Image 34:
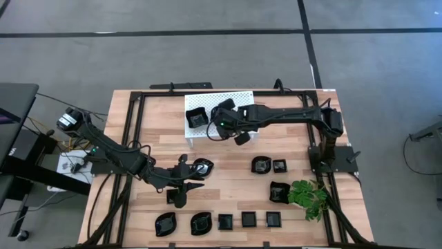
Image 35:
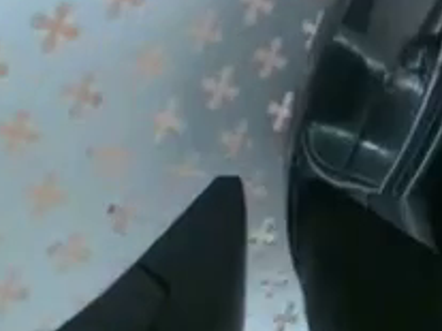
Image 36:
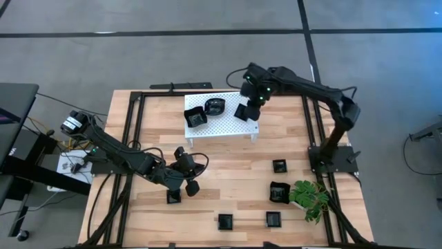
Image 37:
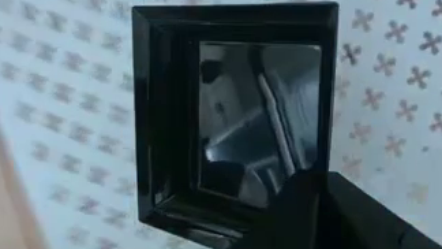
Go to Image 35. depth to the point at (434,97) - 5.0 in
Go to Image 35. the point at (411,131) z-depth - 5.0 in
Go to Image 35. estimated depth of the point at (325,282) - 3.6 in
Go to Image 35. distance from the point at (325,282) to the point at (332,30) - 1.8 in
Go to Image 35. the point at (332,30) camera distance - 4.6 in
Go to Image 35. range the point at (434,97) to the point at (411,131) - 0.3 in
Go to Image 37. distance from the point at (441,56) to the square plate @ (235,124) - 2.6 in
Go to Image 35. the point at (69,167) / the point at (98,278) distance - 0.9 in
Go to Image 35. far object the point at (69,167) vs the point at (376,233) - the point at (69,167)
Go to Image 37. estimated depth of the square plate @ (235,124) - 5.2 in
